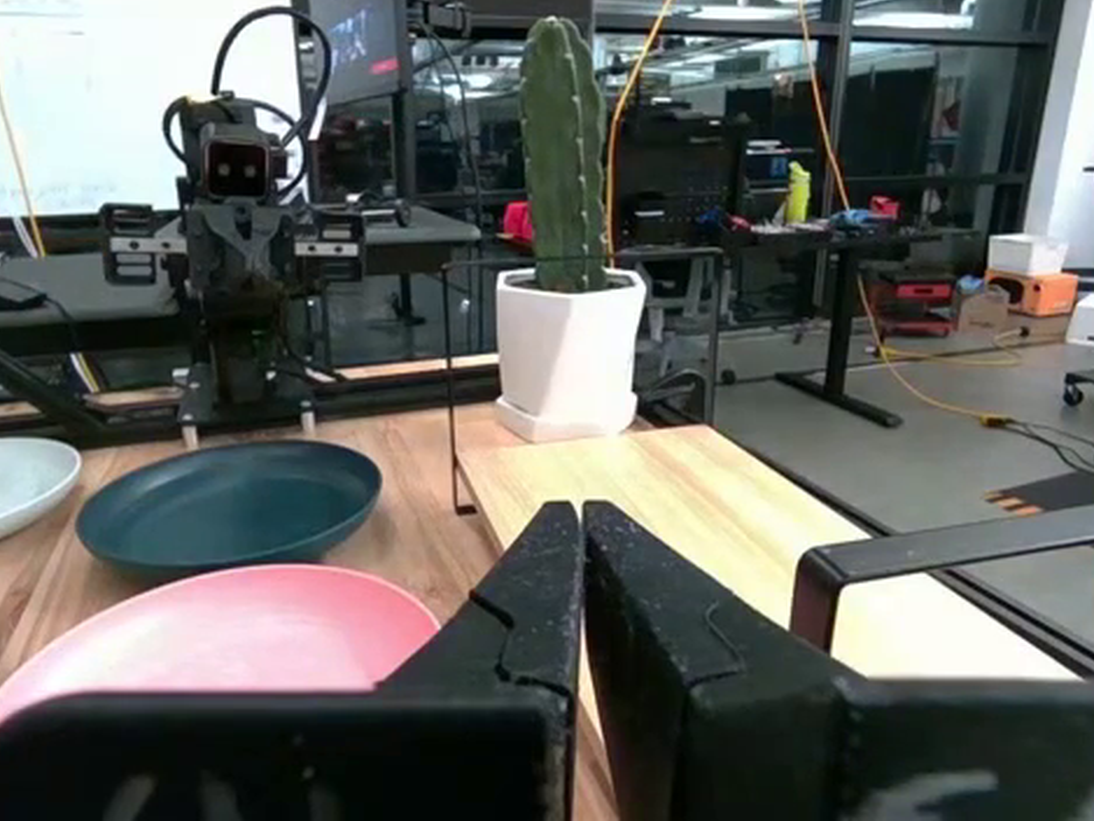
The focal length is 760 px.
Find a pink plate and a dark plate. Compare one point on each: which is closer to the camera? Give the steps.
Pink plate: at (274, 626), depth ≈ 42.4 cm
Dark plate: at (264, 502), depth ≈ 57.0 cm
Comparison: 42.4 < 57.0
Closer: pink plate
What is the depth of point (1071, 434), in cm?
295.3
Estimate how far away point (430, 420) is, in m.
0.749
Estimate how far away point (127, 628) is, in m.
0.395
